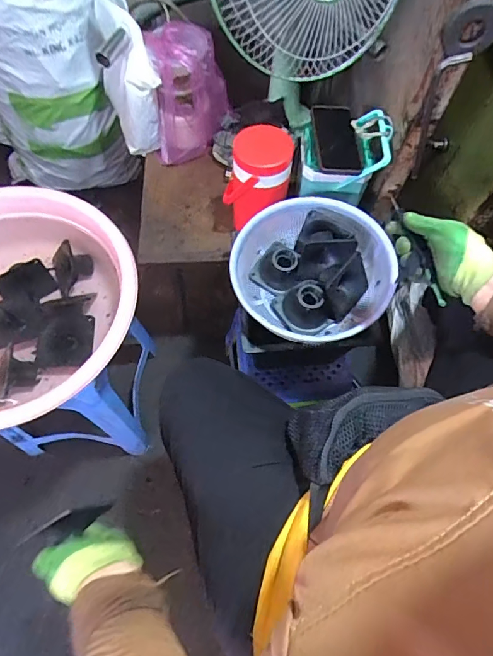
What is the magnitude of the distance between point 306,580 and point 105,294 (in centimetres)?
70.7

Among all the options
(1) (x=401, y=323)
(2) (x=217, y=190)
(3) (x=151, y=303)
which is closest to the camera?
(2) (x=217, y=190)

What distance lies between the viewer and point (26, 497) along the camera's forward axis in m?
1.04

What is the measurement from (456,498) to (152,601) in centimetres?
33.9

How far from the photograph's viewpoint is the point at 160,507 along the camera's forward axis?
1.06 m

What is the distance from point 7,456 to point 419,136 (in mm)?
1120

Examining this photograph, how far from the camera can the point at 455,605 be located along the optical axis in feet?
0.41

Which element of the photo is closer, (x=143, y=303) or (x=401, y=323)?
(x=401, y=323)

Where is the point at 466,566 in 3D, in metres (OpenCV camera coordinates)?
(0.070, 0.076, 0.135)

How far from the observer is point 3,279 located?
76.7 cm

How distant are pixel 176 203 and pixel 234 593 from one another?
2.489 feet

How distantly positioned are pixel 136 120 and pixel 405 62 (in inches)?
21.91

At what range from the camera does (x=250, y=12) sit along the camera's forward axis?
680mm

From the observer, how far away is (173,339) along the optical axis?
1.25 metres

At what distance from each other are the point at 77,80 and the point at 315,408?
1.08 metres

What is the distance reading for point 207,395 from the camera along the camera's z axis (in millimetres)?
539

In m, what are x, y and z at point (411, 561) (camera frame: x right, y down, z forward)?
(0.058, 0.082, 0.150)

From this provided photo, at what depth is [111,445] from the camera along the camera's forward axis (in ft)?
3.52

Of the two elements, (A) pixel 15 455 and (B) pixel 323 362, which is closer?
(B) pixel 323 362

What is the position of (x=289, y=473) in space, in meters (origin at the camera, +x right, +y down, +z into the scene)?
(0.046, 0.156, 0.457)

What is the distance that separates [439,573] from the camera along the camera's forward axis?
139 mm

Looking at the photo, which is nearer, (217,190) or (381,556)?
(381,556)

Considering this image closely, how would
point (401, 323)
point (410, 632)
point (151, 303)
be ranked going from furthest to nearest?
point (151, 303) → point (401, 323) → point (410, 632)
